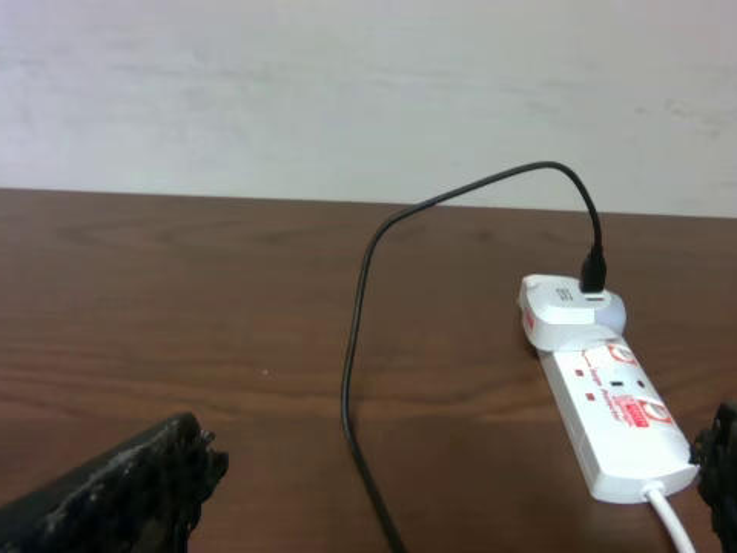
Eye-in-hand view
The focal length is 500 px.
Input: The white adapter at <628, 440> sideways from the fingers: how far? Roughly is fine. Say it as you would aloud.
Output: ten centimetres right
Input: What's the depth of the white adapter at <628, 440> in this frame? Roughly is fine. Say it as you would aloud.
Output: twenty-nine centimetres
